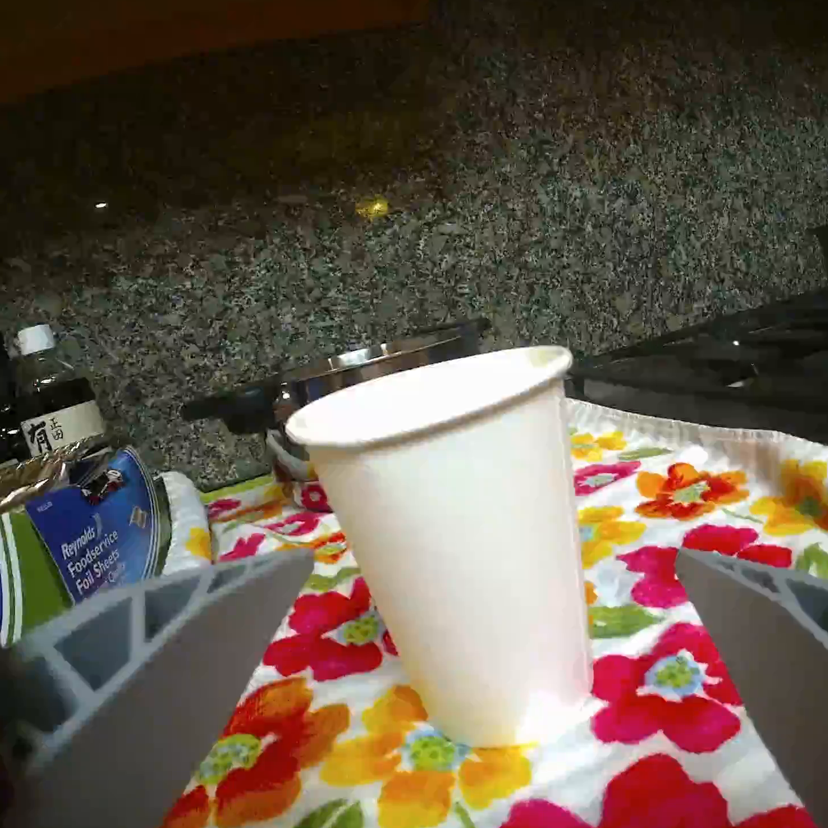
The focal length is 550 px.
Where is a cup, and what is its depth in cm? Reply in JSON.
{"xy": [439, 461], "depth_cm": 13.0}
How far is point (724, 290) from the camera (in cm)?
78.7
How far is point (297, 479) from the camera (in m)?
0.42
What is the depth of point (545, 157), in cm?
67.2
